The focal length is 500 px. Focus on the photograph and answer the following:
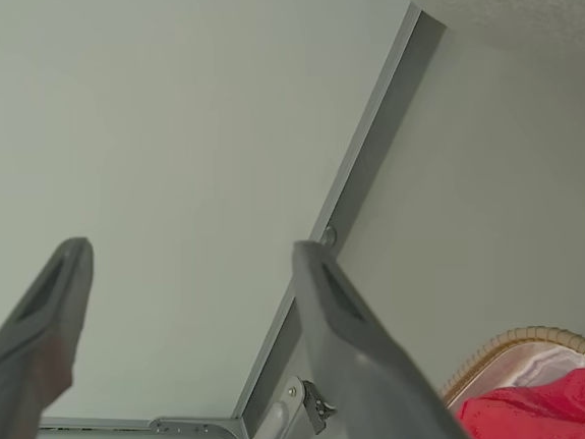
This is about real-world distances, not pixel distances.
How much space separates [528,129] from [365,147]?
0.284 meters

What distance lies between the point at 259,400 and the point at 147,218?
20.12 inches

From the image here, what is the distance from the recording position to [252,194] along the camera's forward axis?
733 millimetres

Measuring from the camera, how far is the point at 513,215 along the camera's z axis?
0.605 metres

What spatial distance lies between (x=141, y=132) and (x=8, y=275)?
288 millimetres

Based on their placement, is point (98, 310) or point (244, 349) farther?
point (244, 349)

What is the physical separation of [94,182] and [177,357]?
1.184 ft

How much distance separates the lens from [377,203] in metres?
0.803

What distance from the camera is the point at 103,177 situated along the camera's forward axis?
0.635 m

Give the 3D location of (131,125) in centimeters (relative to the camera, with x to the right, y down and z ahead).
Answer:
(-20.4, -12.1, 61.6)

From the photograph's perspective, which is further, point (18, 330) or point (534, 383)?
point (534, 383)

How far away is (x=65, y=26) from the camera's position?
529 mm

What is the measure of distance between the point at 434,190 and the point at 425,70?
0.582 feet

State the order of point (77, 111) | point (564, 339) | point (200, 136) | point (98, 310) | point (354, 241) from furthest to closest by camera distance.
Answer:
point (354, 241) → point (98, 310) → point (200, 136) → point (77, 111) → point (564, 339)

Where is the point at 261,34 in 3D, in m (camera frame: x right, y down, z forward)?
(-0.038, -0.229, 0.622)

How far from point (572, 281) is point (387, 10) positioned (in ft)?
1.231

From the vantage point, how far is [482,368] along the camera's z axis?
1.410 feet

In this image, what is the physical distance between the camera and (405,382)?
0.261ft

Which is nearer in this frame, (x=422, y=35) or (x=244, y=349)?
(x=422, y=35)

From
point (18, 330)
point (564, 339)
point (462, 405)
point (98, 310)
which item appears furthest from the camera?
point (98, 310)

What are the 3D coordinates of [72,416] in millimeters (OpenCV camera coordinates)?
(-384, 352, 825)

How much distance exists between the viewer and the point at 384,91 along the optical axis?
725mm

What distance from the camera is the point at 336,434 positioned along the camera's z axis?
810 mm
